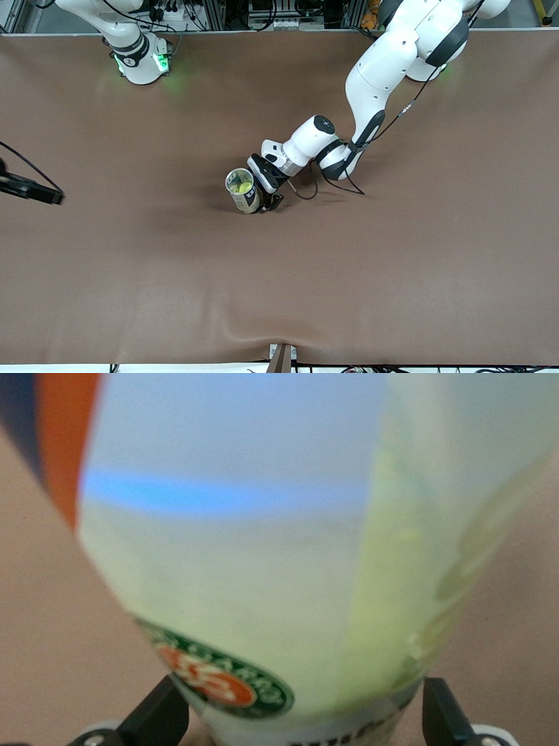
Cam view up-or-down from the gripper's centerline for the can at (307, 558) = up
